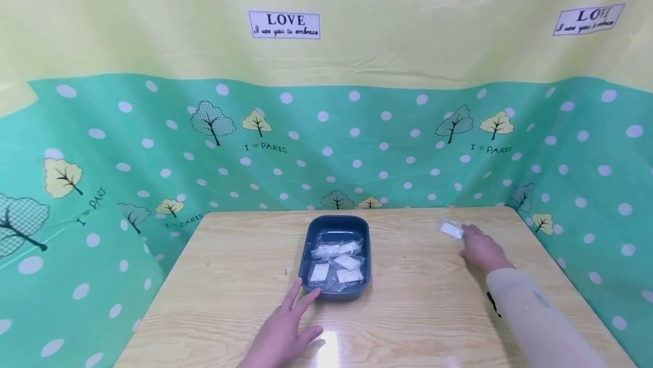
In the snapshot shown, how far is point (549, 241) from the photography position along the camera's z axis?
67.5cm

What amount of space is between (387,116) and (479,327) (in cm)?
55.7

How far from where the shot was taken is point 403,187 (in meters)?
0.79

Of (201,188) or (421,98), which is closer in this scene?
(421,98)

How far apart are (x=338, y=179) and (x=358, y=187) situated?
0.07 meters

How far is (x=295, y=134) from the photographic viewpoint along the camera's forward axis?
2.148 feet

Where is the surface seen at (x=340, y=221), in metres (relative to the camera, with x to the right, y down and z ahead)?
(0.039, 0.115, 0.730)

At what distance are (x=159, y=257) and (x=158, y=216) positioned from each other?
0.17 meters

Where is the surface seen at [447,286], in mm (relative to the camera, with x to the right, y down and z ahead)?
(288, 269, 613)

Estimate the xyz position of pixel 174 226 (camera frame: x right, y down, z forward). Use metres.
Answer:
(-0.468, 0.144, 0.847)

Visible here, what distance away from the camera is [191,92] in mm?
620

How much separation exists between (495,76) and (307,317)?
0.73m

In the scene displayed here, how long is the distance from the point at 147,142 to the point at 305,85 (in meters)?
0.43

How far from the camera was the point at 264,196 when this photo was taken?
83.7 cm

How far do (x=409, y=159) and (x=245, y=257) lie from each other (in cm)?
54.4

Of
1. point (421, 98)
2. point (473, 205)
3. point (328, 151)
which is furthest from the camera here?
point (473, 205)

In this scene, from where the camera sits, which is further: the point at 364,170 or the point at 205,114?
the point at 364,170

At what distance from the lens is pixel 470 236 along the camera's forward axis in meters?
0.64

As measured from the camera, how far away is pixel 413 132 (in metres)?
0.67

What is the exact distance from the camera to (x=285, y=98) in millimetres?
593

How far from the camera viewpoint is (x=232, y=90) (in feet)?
2.00

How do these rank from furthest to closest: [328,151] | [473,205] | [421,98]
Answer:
[473,205] → [328,151] → [421,98]

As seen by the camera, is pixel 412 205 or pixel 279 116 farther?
pixel 412 205
